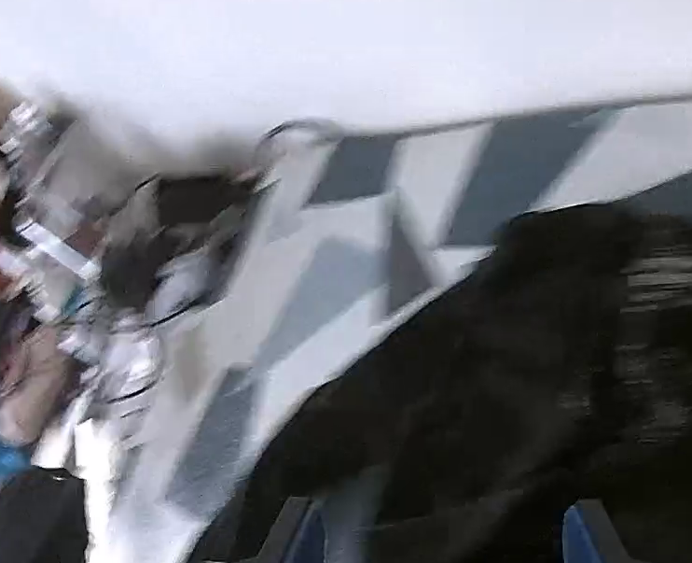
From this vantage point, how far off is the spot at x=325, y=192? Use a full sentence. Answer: The estimated depth of the spot at x=325, y=192 from the camera is 51.5 cm.
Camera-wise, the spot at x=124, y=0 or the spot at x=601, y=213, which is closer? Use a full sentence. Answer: Looking at the spot at x=124, y=0 and the spot at x=601, y=213, what sits nearer the lens is the spot at x=601, y=213.
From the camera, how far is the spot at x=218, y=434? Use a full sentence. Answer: The picture puts the spot at x=218, y=434 at a depth of 44.1 cm.
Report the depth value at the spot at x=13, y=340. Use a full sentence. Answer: The spot at x=13, y=340 is at a depth of 110.3 cm.
